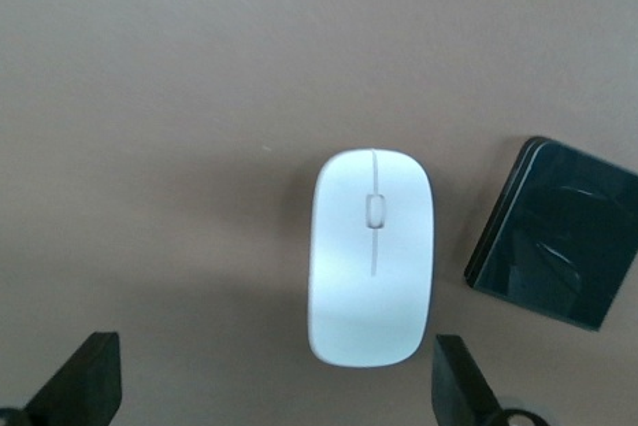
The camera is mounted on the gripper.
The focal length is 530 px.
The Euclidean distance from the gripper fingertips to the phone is 163 mm.
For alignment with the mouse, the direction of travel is right.
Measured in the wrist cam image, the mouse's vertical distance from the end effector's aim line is 2 mm up.
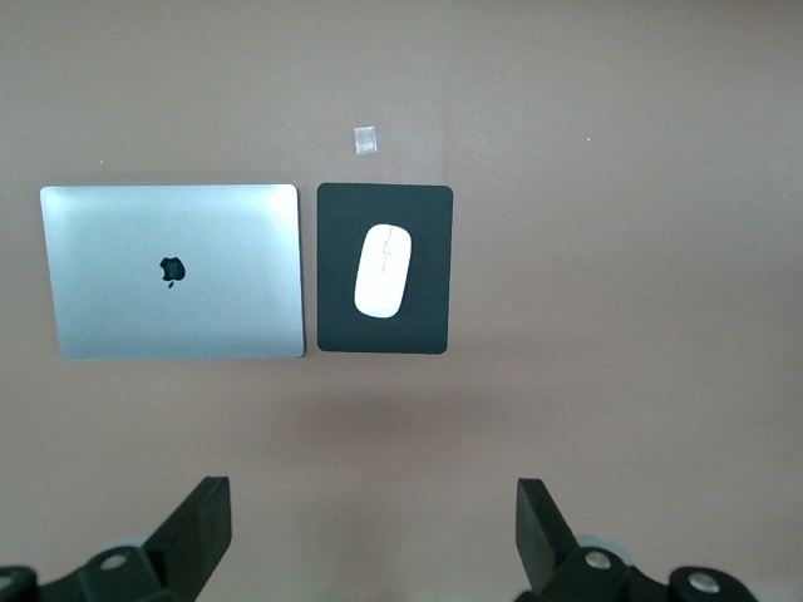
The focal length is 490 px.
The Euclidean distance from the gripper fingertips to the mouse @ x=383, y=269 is 439 mm.
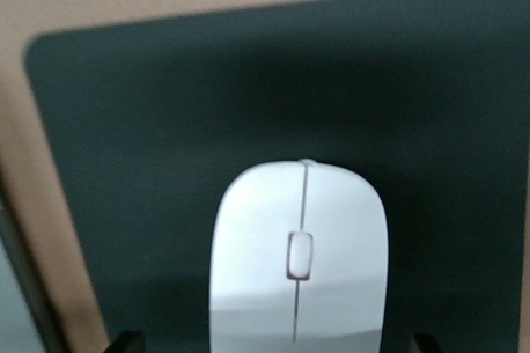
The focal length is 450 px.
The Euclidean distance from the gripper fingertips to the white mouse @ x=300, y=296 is 26 mm.
